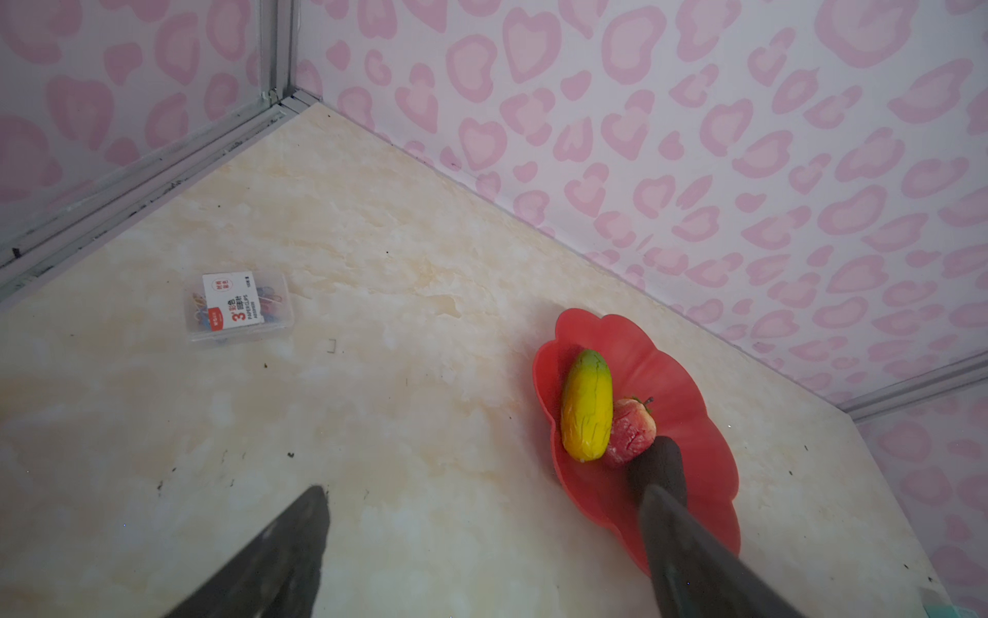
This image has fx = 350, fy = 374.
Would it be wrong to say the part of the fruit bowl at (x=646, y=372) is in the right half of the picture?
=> no
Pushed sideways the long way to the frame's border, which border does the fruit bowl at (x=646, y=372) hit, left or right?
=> left
